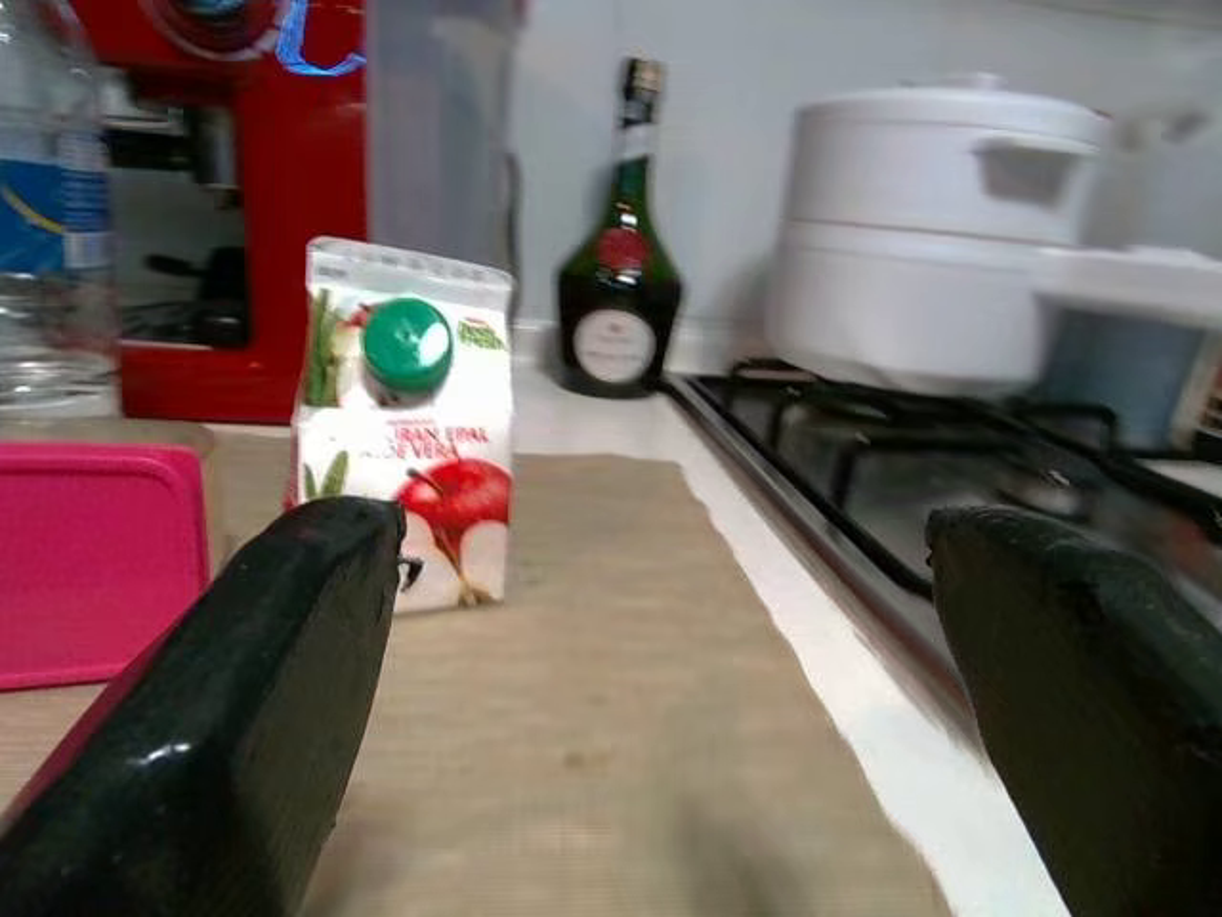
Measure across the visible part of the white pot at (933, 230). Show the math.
Physical span ≈ 16.4 cm
Endpoints: (786, 205), (1060, 252)
Apparent span = √((1060 - 786)² + (252 - 205)²) = 278 px
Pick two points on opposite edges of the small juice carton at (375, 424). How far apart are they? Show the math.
Physical span ≈ 6.6 cm
Endpoints: (293, 424), (512, 424)
Apparent span = 512 - 293 = 219 px
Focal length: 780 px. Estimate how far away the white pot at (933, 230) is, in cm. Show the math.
Distance = focal length · physical span / apparent span = 780 · 16.4 / 278 = 46.0 cm
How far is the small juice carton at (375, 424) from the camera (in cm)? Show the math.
Distance = focal length · physical span / apparent span = 780 · 6.6 / 219 = 23.5 cm
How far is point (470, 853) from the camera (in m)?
0.163
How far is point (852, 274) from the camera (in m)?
0.467
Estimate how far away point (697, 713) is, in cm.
21.6
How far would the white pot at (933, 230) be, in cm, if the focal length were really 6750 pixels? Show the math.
Distance = focal length · physical span / apparent span = 6750 · 16.4 / 278 = 398.2 cm
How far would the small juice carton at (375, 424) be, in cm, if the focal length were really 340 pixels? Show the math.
Distance = focal length · physical span / apparent span = 340 · 6.6 / 219 = 10.2 cm
